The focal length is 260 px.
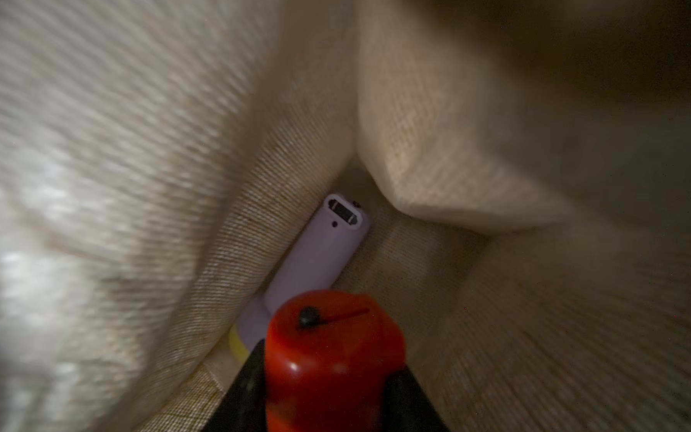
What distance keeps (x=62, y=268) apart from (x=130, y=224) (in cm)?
1.3

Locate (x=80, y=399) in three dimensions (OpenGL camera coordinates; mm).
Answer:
(-62, -40, -57)

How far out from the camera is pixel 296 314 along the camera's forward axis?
0.075 m

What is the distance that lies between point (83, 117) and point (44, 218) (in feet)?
0.056

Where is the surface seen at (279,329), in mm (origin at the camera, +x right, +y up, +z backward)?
(-18, -29, -71)

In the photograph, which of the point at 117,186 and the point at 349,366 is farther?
the point at 349,366

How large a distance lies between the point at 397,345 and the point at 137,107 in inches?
3.17

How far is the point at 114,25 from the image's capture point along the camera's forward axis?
0.040 m

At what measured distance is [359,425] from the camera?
0.227ft

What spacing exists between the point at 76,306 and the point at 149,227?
0.019 m

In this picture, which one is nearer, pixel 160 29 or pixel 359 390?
pixel 160 29

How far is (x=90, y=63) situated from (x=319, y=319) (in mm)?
70

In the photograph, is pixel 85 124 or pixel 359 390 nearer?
pixel 85 124

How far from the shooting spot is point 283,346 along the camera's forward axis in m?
0.067

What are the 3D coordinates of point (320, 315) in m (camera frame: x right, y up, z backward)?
(-0.008, -0.026, -0.074)

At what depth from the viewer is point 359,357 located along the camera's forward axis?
0.222 ft

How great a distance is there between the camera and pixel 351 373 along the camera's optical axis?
6.6cm

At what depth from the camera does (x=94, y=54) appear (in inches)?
1.51

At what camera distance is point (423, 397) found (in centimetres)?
7.3

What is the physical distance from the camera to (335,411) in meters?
0.066

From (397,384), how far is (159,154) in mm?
79
